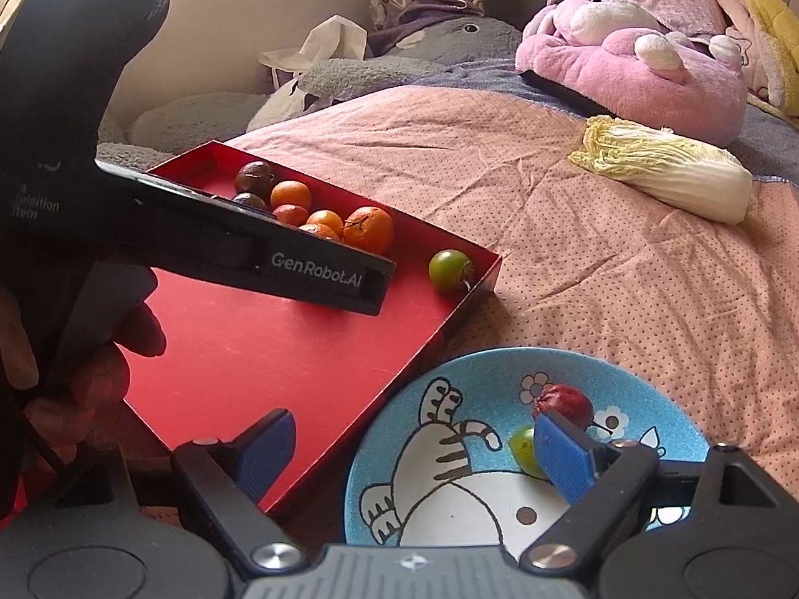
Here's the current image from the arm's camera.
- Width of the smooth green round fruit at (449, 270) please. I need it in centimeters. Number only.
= 3.1
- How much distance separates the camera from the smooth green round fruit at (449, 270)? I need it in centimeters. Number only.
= 32.1
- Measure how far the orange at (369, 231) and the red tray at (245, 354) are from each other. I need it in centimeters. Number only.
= 12.7
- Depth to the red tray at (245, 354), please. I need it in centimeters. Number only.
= 28.5
